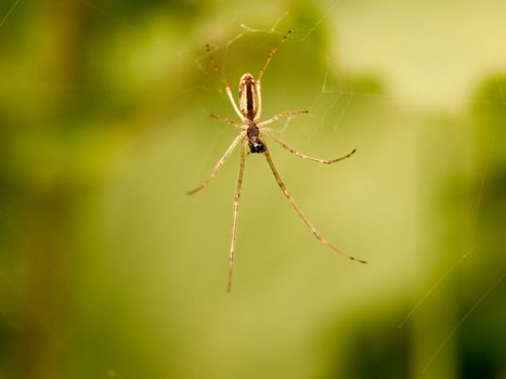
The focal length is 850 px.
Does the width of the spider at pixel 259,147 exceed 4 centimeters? No
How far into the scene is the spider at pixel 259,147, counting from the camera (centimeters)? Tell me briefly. 8.0 centimeters, roughly.
